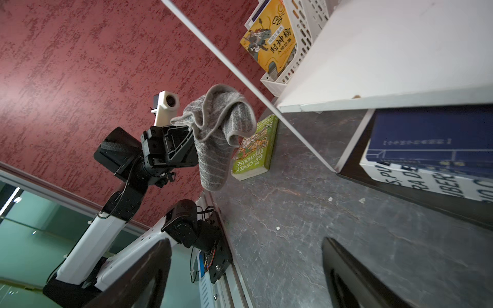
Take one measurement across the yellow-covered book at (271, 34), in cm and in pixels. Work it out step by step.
Real span ≈ 15.2 cm
Edge pixels: (255, 21), (294, 54)
Span in pixels = √((294 - 255)² + (54 - 21)²) = 51 px
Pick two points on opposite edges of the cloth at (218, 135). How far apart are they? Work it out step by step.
Real span ≈ 10.8 cm
Edge pixels: (197, 152), (252, 110)
Span in pixels = √((252 - 197)² + (152 - 110)²) = 69 px
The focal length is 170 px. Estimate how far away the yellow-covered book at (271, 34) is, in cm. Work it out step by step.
Depth = focal length × real span / span in pixels = 170 × 15.2 / 51 = 50.7 cm
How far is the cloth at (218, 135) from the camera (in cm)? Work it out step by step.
Depth = focal length × real span / span in pixels = 170 × 10.8 / 69 = 26.6 cm
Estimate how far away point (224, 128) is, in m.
0.268
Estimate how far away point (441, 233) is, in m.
0.180
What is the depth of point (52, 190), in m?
0.582
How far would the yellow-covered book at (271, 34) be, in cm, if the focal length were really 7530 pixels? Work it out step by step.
Depth = focal length × real span / span in pixels = 7530 × 15.2 / 51 = 2244.2 cm
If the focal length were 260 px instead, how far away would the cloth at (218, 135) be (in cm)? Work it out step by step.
Depth = focal length × real span / span in pixels = 260 × 10.8 / 69 = 40.7 cm
